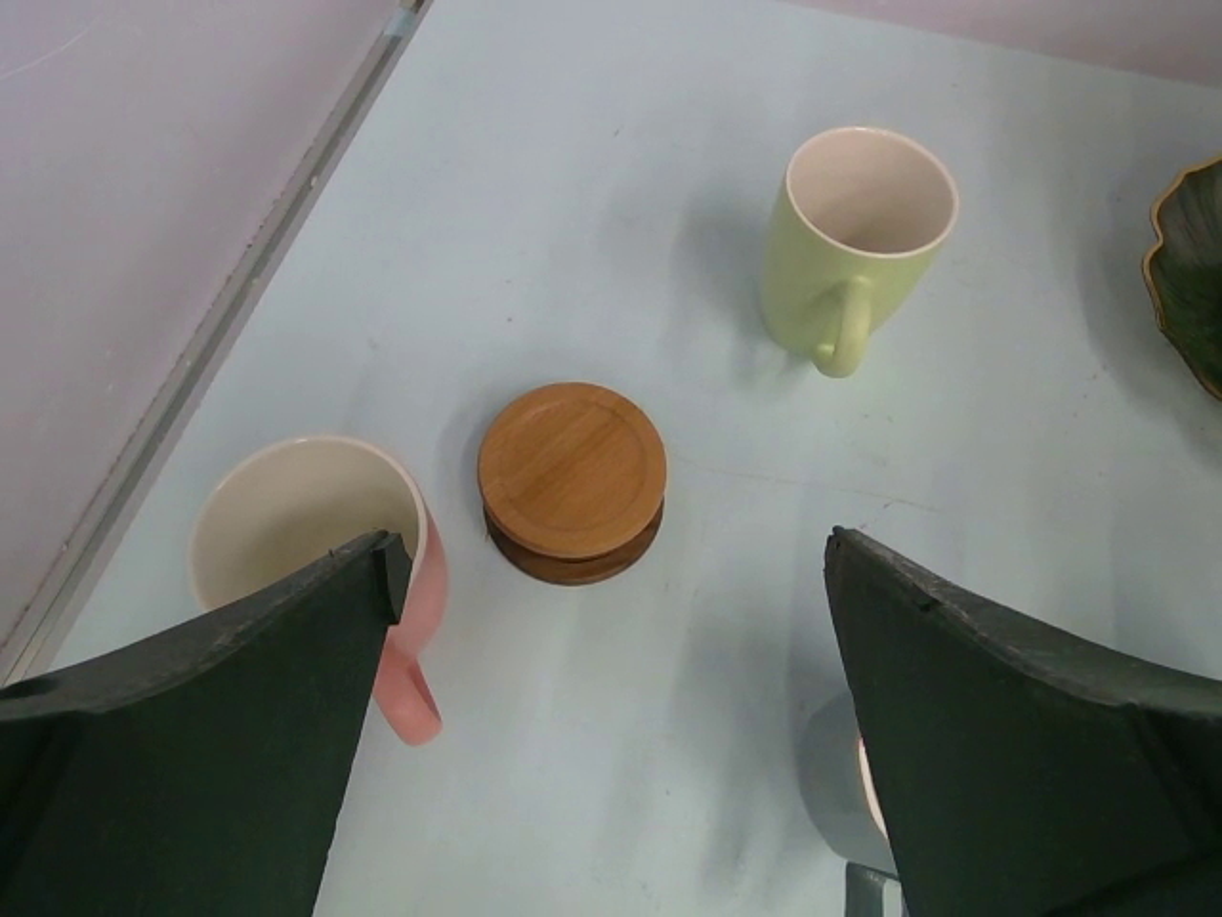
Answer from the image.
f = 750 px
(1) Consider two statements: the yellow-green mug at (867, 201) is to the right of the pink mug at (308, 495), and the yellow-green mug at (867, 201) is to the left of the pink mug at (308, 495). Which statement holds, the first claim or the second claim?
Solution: The first claim
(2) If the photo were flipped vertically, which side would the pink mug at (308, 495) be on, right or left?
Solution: Left
